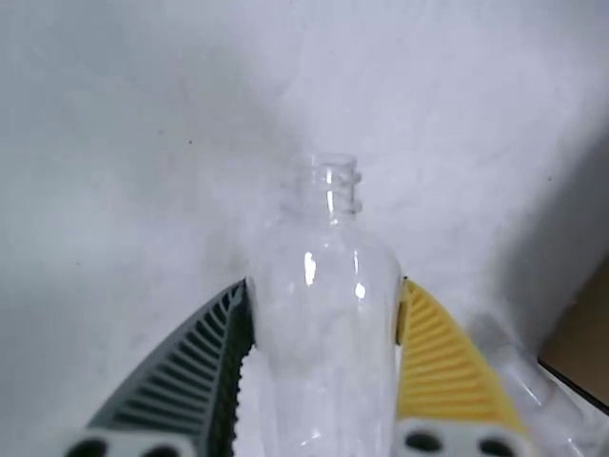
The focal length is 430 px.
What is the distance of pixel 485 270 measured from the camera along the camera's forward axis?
0.183 m

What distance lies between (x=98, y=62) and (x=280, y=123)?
0.074 m

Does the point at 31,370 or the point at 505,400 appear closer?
the point at 505,400

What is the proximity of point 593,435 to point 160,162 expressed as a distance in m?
0.223

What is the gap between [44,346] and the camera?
0.174 metres

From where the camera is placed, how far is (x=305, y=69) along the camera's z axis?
173 millimetres

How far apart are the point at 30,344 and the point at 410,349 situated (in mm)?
154

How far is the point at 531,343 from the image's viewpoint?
0.612 ft

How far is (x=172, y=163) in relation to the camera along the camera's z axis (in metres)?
0.172

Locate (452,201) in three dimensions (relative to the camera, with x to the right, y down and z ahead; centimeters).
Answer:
(6.2, -1.2, 18.0)

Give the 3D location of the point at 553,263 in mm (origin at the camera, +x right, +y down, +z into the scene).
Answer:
(106, 14, 184)

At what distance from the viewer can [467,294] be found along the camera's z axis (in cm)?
18.3

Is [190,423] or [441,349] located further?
[441,349]

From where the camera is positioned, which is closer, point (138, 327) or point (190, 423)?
point (190, 423)

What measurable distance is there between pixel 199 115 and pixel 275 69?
36 mm

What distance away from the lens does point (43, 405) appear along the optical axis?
6.93 inches

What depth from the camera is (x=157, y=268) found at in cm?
17.5

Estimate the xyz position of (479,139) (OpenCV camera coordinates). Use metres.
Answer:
(0.072, -0.038, 0.179)

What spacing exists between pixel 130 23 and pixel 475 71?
0.138m

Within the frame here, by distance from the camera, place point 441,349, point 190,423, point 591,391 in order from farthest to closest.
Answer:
point 591,391 → point 441,349 → point 190,423

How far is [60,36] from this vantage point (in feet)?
0.544

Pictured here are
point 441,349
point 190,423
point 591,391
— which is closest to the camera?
point 190,423

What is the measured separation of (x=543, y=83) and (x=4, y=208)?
223 millimetres
